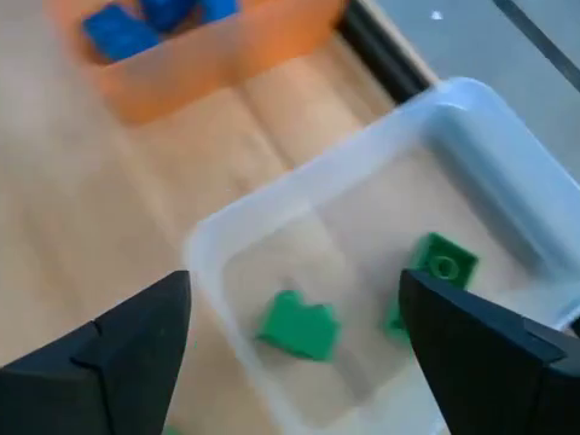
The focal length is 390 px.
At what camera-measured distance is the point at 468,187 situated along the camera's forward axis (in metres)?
0.268

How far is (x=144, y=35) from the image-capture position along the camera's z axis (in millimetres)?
260

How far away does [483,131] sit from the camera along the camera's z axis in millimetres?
235

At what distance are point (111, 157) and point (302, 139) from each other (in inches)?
5.02

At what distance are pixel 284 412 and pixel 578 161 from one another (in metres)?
1.524

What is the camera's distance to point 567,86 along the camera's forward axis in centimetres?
146.4

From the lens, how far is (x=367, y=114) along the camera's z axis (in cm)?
28.4

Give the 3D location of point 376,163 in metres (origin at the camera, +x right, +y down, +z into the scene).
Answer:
(0.058, -0.036, 0.269)

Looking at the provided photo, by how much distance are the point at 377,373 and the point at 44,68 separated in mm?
297

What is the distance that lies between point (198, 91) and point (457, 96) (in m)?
0.161

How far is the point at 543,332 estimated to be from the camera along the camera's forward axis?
0.071 meters

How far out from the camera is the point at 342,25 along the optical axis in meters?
0.299

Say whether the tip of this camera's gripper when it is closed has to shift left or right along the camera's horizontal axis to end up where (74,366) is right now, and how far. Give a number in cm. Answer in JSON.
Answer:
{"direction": "left", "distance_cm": 3.5}

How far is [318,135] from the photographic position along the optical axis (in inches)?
10.76

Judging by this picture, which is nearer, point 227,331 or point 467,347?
point 467,347

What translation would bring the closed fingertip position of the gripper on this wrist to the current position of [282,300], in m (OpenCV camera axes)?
(-0.006, 0.017, 0.060)

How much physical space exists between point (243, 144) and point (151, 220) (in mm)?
79

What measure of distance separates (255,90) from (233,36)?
0.169 ft

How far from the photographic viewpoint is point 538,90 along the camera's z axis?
56.70 inches

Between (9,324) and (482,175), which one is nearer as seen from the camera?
(9,324)

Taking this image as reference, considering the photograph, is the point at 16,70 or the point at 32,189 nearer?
the point at 32,189

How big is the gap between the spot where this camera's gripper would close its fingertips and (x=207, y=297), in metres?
0.133

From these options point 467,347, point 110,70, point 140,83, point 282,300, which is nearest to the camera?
point 467,347

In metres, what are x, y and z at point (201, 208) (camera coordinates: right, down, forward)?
(-0.057, -0.006, 0.245)

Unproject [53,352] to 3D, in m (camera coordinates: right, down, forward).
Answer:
(-0.039, 0.022, 0.061)

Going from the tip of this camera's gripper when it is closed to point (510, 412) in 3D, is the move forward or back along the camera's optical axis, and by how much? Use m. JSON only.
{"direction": "back", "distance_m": 0.042}

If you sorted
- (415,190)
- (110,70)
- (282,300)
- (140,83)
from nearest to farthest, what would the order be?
(282,300)
(110,70)
(140,83)
(415,190)
